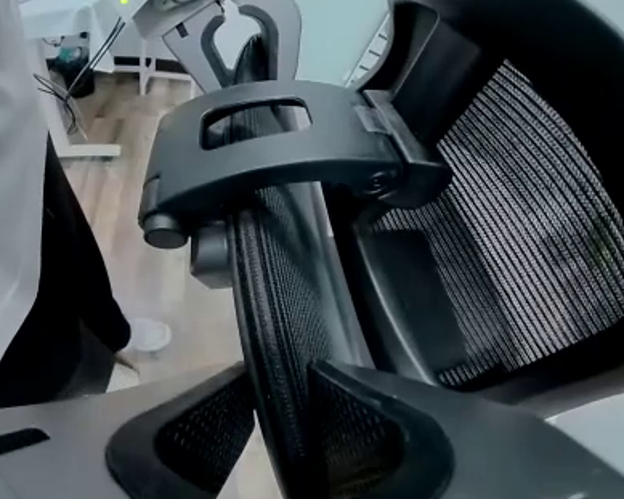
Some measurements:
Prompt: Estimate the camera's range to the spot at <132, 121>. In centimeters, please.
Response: 101.4 cm

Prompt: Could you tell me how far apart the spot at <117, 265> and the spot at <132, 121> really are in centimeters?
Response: 86.7 cm

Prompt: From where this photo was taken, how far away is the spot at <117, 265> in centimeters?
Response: 73.6 cm

